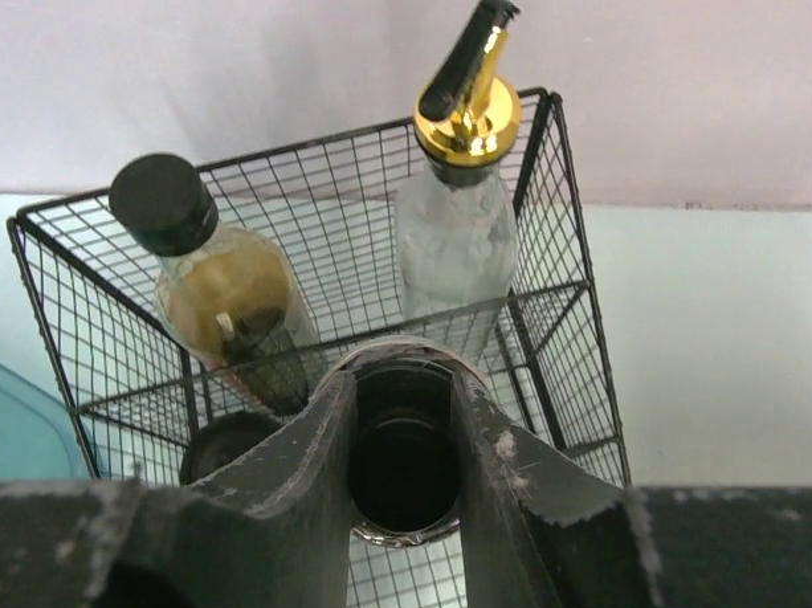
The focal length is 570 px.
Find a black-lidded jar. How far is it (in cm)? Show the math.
Position in the image: (228, 304)
Endpoints: (170, 333), (262, 236)
Size in the image = √((262 - 170)² + (333 - 236)²) = 134 px
Real size ≈ 6.2 cm
Depth = focal length × real size / size in the image = 570 × 6.2 / 134 = 26.4 cm
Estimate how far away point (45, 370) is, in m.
0.469
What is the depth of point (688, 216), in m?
0.509
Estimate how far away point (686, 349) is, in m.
0.467
